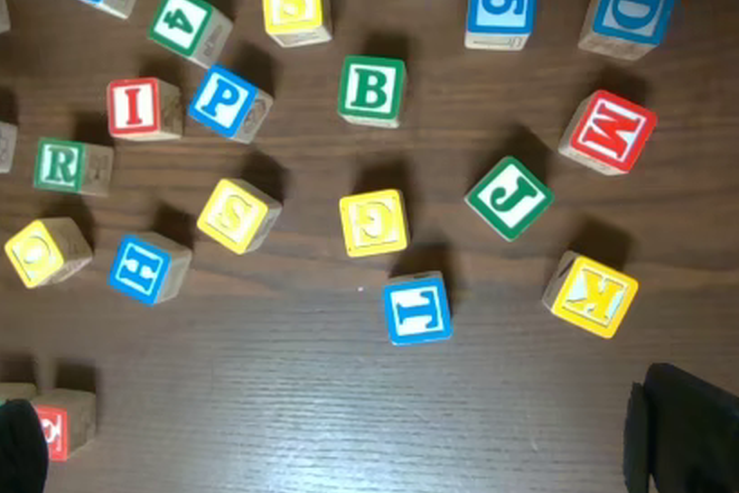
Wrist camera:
With respect to the TCP, which is closer, the wooden block at (589,291) or the wooden cube at (47,248)?
Should be the wooden block.

